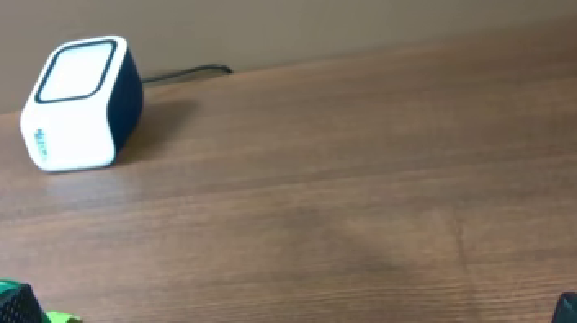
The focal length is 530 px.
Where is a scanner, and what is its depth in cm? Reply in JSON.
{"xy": [82, 101], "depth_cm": 48.5}
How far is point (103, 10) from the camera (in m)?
0.601
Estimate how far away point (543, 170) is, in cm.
37.2
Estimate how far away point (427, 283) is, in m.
0.306
